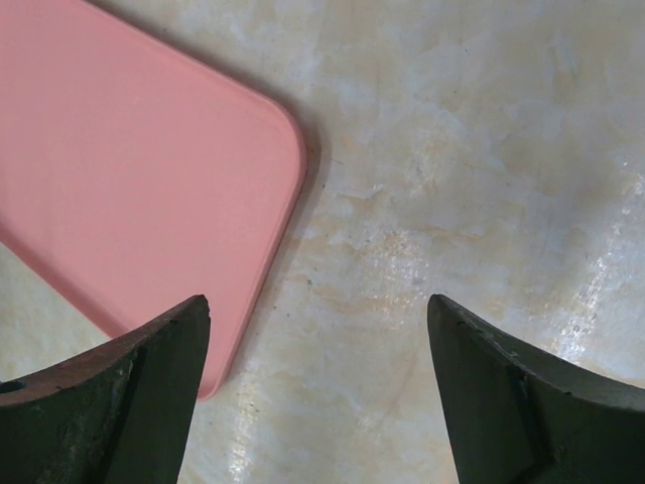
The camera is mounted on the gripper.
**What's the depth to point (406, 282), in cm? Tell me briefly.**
Seen from the camera, point (406, 282) lies at a depth of 23.1 cm.

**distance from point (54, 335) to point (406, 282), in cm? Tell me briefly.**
Measured point to point, point (54, 335) and point (406, 282) are 34.3 cm apart.

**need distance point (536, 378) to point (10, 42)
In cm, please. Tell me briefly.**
A string stretched from point (536, 378) to point (10, 42) would measure 41.8 cm.

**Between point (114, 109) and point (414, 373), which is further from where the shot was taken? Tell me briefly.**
From the camera's viewpoint, the farther of point (414, 373) and point (114, 109) is point (114, 109).

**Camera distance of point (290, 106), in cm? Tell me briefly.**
The depth of point (290, 106) is 23.9 cm.

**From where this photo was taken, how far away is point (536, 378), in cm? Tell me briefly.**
Relative to the camera, point (536, 378) sits at a depth of 7.9 cm.

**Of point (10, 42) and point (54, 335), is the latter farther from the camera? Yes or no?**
yes

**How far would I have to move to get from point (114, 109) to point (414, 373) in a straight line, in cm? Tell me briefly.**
Taking depth into account, point (114, 109) and point (414, 373) are 26.1 cm apart.

